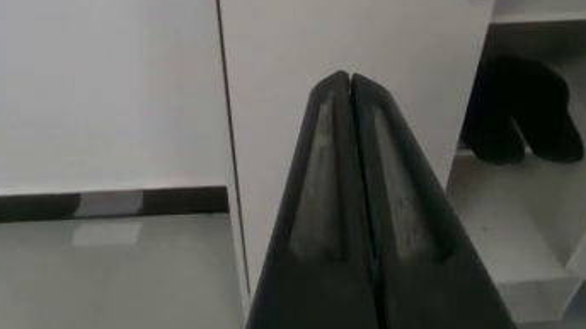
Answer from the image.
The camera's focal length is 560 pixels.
From the surface at (210,219) to the surface at (235,305) it is 17 centimetres.
Measured from the camera, the closer of the surface at (67,312) and the surface at (513,125) is the surface at (513,125).
Of the pair the surface at (247,266) and the surface at (506,7), the one farther out is the surface at (247,266).
The distance from the camera to the surface at (200,104) comes out to 82 centimetres.
The z-distance from the camera to the surface at (210,219) is 98 centimetres.
The range from the camera to the surface at (235,305) is 87 centimetres.
As the crow flies, the surface at (506,7) to the surface at (67,312) is 74 centimetres.
